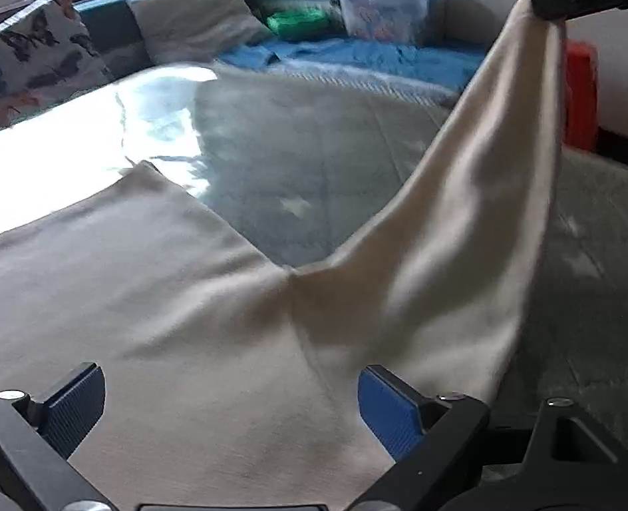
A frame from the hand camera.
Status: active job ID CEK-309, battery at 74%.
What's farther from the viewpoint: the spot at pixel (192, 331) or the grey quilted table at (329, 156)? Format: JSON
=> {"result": "grey quilted table at (329, 156)"}
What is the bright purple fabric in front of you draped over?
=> The fabric is beige rather than purple, and it lies over a grey quilted surface with pale stars.
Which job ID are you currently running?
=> CEK-309
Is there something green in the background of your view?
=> Yes, there is a green item lying on the blue fabric at the back.
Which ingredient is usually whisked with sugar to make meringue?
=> Egg whites
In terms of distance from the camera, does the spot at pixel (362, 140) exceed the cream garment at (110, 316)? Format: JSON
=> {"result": true}
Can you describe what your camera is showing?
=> A beige cloth is spread on a grey star-patterned surface with one part lifted up by something dark at the top right, while cushions and blue fabric sit in the background and gripper jaws show at the bottom.
